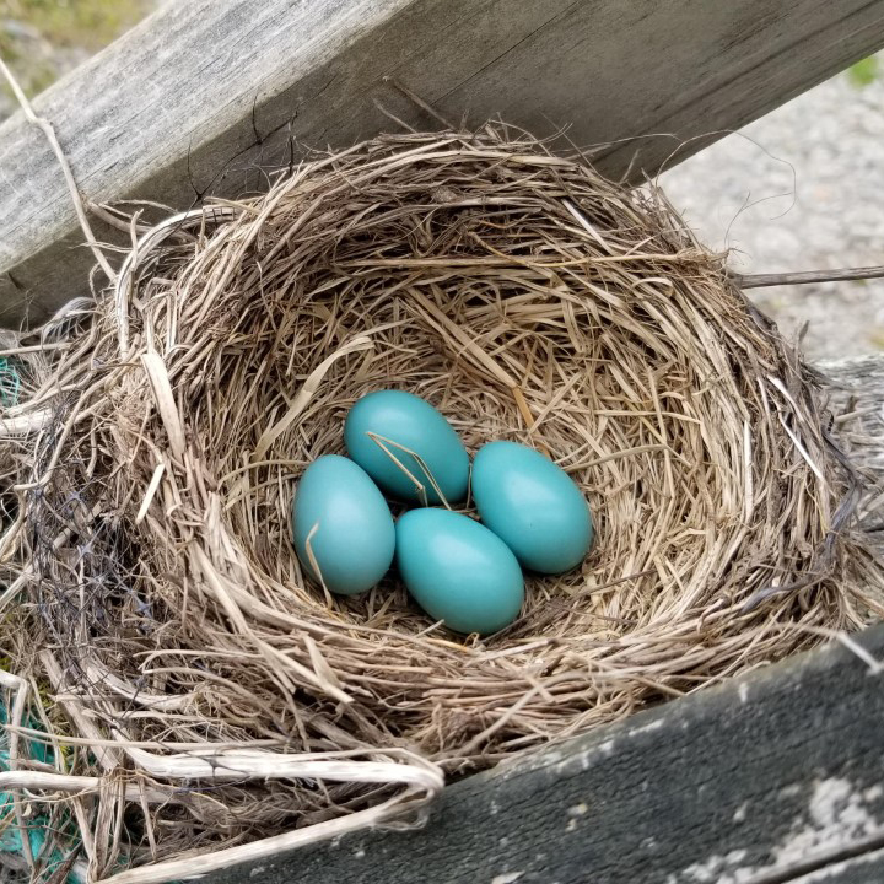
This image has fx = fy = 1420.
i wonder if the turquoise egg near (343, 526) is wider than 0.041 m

no

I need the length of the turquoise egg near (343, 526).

0.028 m

